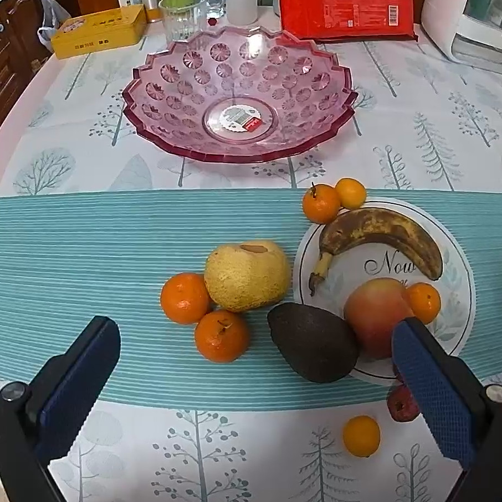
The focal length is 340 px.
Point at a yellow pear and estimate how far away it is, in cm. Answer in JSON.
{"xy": [250, 274], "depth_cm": 25.6}
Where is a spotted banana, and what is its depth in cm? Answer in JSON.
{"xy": [377, 232], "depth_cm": 32.4}
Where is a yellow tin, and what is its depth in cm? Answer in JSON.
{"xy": [100, 30], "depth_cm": 51.8}
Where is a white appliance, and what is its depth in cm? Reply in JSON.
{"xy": [485, 0], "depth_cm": 40.8}
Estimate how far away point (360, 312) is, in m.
0.252
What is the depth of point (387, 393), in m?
0.264
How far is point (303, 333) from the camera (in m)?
0.250
